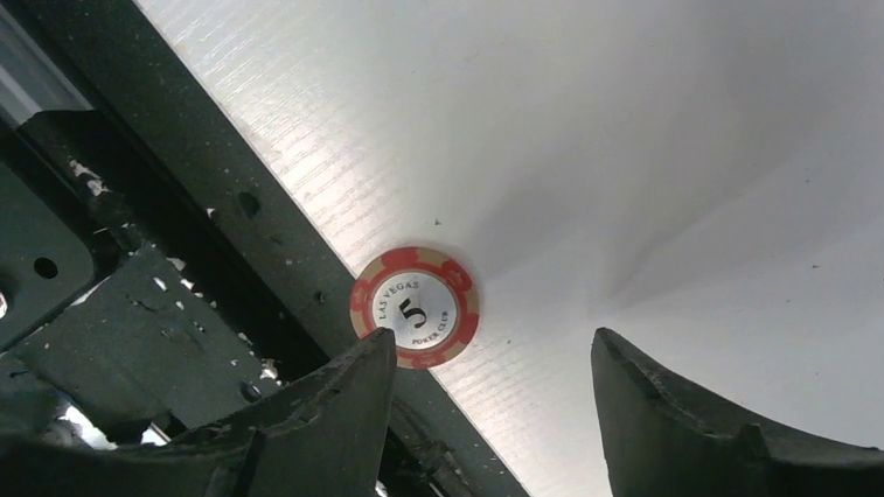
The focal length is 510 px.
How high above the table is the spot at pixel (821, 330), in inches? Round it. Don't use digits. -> Zero inches
